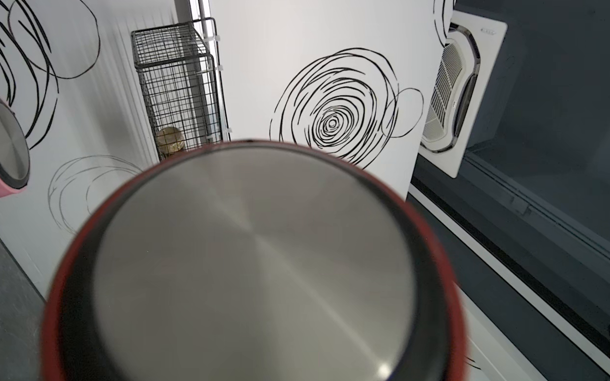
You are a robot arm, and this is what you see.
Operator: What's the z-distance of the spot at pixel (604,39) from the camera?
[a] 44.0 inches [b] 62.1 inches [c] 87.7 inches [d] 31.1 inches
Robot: [c]
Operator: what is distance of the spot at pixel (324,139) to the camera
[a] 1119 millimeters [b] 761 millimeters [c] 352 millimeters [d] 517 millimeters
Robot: [b]
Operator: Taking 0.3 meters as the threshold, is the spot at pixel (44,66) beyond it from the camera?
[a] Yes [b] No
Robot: [a]
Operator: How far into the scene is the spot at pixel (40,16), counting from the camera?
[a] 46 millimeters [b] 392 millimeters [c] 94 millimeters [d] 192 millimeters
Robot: [b]
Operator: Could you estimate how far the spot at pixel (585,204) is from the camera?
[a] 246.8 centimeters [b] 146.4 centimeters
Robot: [a]
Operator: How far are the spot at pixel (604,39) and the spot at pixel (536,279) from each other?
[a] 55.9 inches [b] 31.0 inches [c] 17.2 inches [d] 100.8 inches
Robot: [a]
